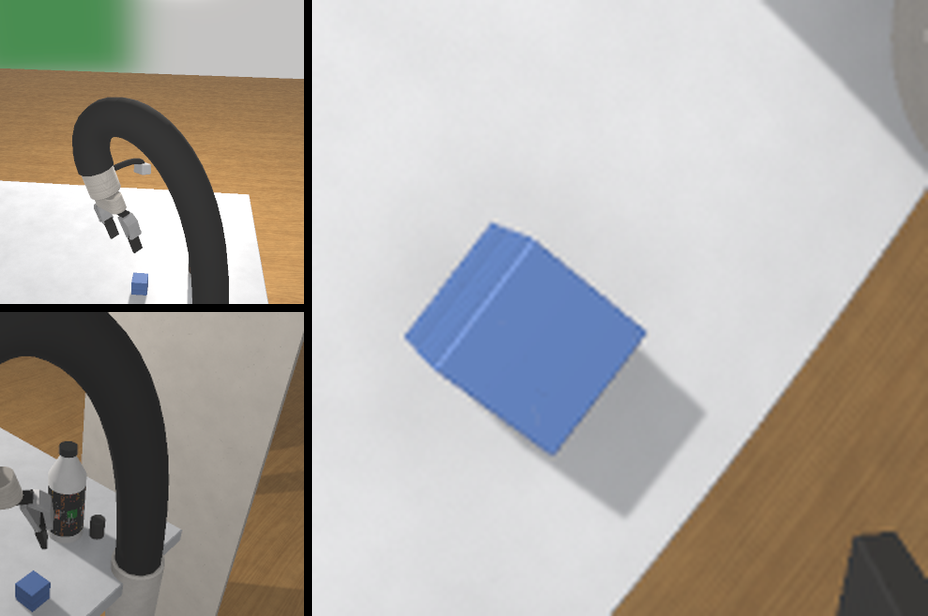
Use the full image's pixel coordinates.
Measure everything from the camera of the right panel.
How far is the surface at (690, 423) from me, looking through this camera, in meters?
0.299
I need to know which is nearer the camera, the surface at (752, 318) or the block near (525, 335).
block near (525, 335)
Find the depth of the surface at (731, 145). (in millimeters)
289
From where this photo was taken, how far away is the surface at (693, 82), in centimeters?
28.2
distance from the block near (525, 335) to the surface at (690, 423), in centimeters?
7.8
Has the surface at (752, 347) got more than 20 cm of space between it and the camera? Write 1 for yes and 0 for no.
1
